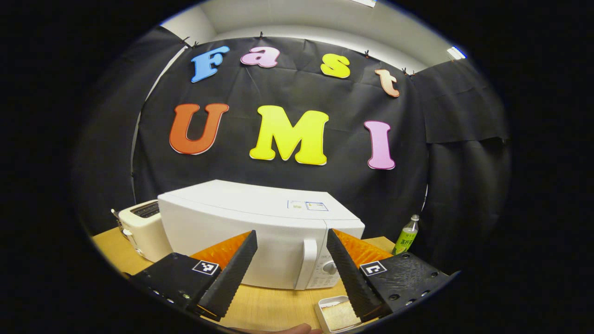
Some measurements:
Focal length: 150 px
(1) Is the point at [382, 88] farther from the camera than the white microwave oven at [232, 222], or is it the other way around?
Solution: the point at [382, 88]
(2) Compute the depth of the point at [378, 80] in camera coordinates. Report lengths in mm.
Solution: about 646 millimeters
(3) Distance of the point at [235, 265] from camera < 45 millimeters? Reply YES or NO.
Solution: NO
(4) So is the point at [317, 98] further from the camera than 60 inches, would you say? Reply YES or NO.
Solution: NO
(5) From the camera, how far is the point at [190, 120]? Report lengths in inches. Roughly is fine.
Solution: about 21 inches
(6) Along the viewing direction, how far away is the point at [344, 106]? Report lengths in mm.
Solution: about 647 millimeters
